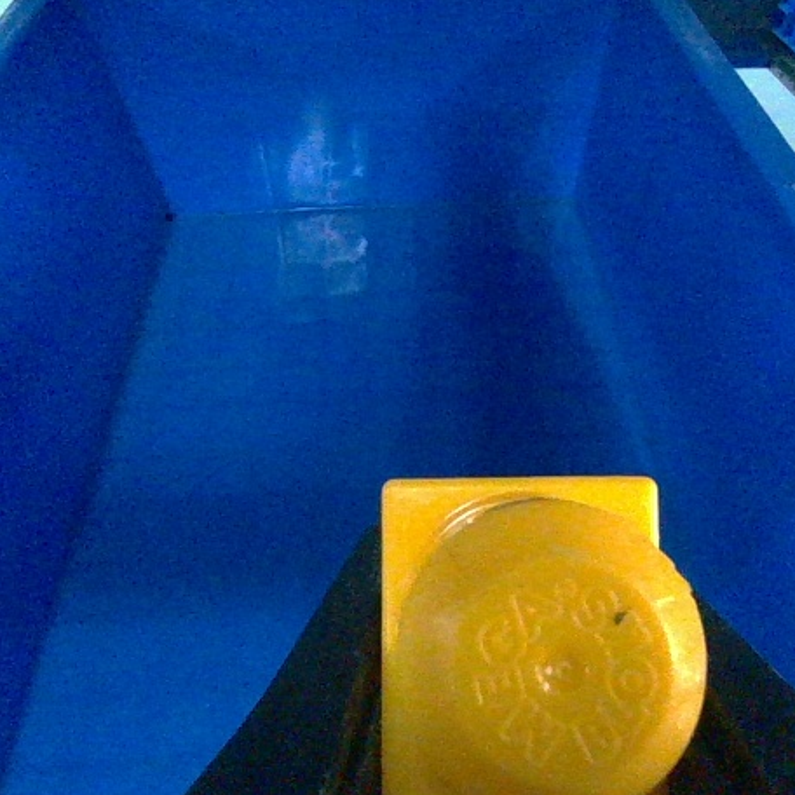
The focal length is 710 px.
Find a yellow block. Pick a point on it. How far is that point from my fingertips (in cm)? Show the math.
Where the fingertips would meet: pixel (496, 557), depth ~ 10.0 cm
Yellow block: pixel (543, 645), depth ~ 6.3 cm
Ahead = object depth - fingertip depth = 6.3 - 10.0 = -3.7 cm
Right of the fingertips ~ 0.1 cm
Down from the fingertips ~ 0.0 cm
Straight-line distance = sqrt(ahead**2 + right**2 + down**2) = sqrt((-3.7)**2 + 0.1**2 + 0.0**2) = 3.7 cm
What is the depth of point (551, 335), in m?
0.43
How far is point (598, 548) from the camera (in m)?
0.07
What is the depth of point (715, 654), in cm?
7.1
